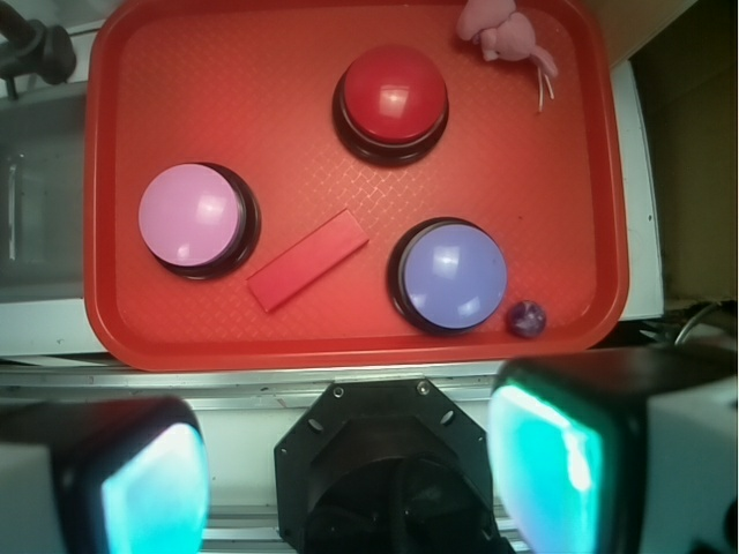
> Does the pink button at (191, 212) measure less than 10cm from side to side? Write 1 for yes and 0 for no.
1
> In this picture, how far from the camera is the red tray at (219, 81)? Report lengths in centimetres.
29.2
